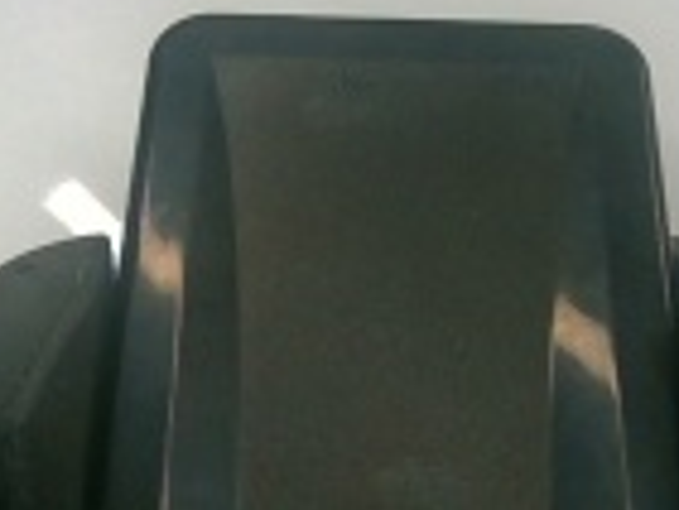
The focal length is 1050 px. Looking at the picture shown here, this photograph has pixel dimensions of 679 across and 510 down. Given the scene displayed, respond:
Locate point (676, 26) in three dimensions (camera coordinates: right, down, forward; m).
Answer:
(0.053, -0.036, 0.169)

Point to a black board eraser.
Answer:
[397,449]

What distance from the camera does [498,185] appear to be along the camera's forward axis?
9.4 cm

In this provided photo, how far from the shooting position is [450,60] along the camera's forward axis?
0.10 m

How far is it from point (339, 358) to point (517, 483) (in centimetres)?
1.7

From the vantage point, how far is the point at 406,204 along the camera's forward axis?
3.65 inches

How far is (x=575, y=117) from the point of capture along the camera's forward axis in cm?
9.9

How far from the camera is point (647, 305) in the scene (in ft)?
0.29

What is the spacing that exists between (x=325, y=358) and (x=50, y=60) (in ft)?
0.30

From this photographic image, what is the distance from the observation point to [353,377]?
8.4cm

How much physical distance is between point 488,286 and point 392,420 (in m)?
0.01

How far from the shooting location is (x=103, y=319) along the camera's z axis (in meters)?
0.09

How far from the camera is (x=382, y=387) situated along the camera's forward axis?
0.08 m

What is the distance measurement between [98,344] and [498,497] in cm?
3.5

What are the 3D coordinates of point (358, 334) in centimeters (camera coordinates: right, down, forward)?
(0.2, 0.7, 8.6)
